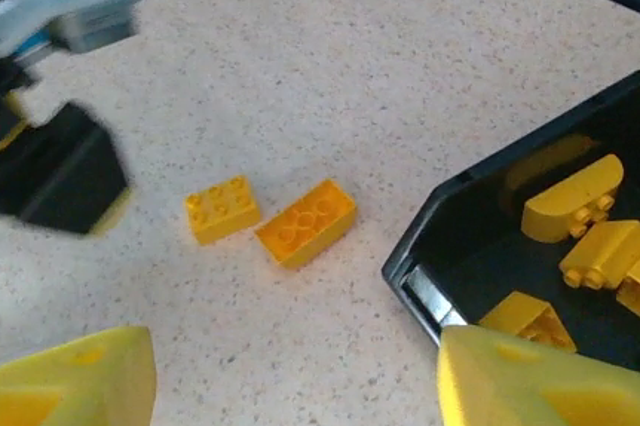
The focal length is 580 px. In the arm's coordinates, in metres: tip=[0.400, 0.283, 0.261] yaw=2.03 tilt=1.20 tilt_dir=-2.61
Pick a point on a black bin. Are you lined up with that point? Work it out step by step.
Black bin: at (440, 230)
Spot straight below the gripper: below the picture
Offset right in the picture: about 0.048 m
Offset up in the picture: about 0.139 m
Picture right, in the arm's axes = (cos(yaw), sin(yaw)) = (cos(2.03), sin(2.03)) = (-0.443, 0.896)
Picture up, in the arm's axes = (-sin(yaw), cos(yaw)) = (-0.896, -0.443)
Move = offset right * picture right + offset up * picture up = 0.048 * (-0.443, 0.896) + 0.139 * (-0.896, -0.443) = (-0.146, -0.019) m
Target = tip + move = (0.400, 0.283) + (-0.146, -0.019) = (0.254, 0.264) m
Distance to move = sqrt((-0.146)^2 + (-0.019)^2) = 0.147 m
Lined up (within 0.02 m)? 0.147 >= 0.02, so no
